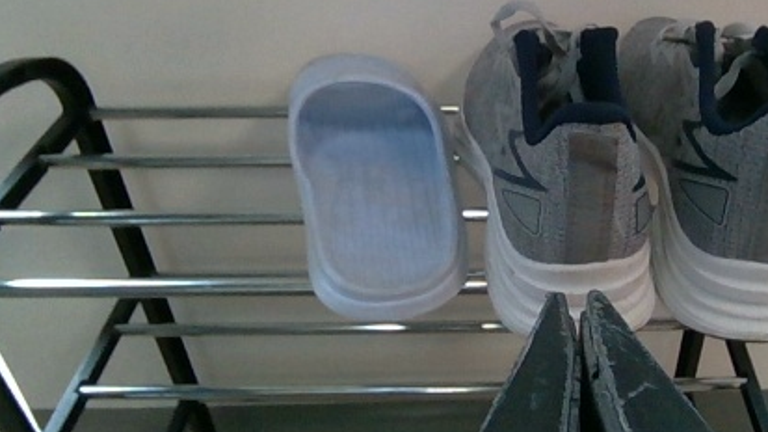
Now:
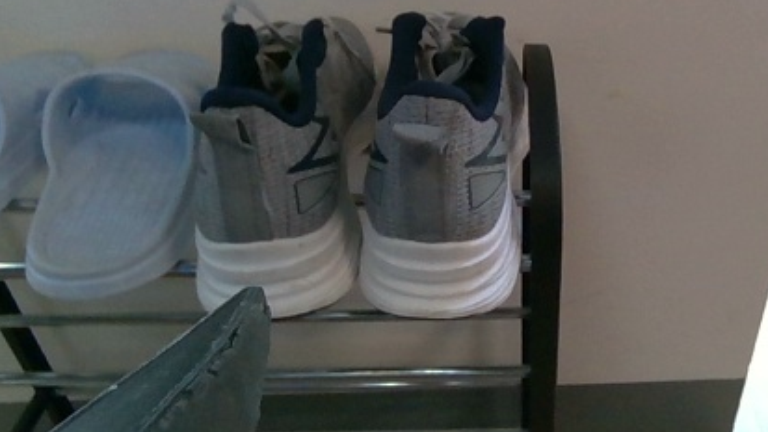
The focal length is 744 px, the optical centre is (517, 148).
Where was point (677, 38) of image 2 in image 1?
hidden
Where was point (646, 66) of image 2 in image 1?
hidden
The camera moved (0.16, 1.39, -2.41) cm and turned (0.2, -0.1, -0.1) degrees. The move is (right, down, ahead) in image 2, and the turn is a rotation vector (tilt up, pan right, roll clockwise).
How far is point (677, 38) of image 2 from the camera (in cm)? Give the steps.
In image 1: hidden, so can't triangulate
Depth by eye ≈ 55.8 cm
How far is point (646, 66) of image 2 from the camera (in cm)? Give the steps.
In image 1: hidden, so can't triangulate
Depth by eye ≈ 56.9 cm
